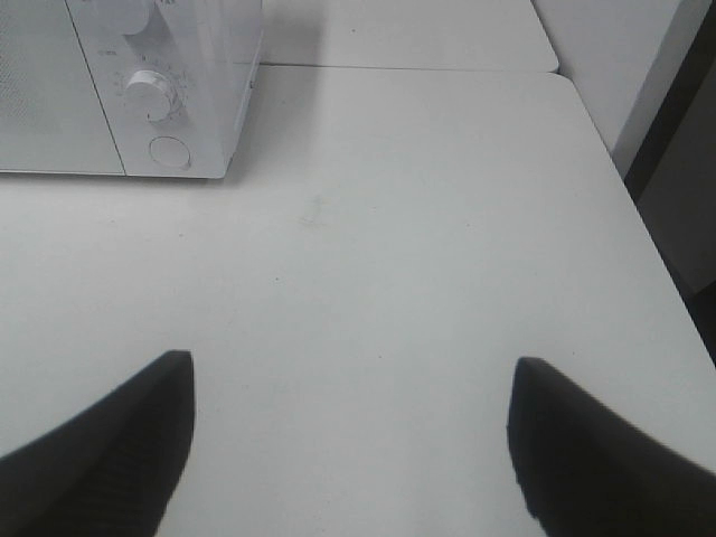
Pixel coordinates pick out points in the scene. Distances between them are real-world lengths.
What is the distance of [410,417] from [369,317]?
87 mm

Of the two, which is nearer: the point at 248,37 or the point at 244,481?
the point at 244,481

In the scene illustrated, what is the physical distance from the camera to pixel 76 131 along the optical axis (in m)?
0.489

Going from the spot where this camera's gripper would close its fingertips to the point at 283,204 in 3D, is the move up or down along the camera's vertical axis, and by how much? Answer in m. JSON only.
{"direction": "up", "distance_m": 0.071}

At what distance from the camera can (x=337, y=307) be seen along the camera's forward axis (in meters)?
0.438

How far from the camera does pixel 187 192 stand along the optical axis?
0.528 meters

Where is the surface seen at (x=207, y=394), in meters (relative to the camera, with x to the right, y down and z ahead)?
(-0.104, 0.101, 0.385)

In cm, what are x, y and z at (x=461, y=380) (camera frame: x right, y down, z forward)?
(7.3, 9.5, 39.5)

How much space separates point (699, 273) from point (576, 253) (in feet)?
3.100

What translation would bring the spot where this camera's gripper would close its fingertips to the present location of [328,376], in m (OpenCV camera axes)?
(-0.022, 0.061, 0.276)

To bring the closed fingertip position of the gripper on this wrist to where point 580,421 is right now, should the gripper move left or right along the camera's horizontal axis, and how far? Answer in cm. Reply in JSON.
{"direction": "right", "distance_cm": 3.7}

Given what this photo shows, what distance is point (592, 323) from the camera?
1.421 feet

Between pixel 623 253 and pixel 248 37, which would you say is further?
pixel 248 37

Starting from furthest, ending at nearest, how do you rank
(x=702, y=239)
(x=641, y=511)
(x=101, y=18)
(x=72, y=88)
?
(x=702, y=239) → (x=72, y=88) → (x=101, y=18) → (x=641, y=511)

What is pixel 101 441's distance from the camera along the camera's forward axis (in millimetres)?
78

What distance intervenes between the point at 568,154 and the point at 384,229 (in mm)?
225

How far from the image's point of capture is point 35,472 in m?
0.069

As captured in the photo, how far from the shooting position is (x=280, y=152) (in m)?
0.571

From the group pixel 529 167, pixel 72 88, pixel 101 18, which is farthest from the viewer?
pixel 529 167

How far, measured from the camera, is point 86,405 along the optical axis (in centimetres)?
37.8

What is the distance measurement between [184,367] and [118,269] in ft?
1.277

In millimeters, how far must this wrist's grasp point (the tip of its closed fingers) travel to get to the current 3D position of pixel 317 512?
249

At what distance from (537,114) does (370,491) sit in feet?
1.495

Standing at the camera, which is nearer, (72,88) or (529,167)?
(72,88)

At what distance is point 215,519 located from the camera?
0.331 m

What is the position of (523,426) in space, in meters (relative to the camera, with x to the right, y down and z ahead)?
(0.034, 0.037, 0.115)

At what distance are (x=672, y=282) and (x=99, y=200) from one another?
1.657 feet
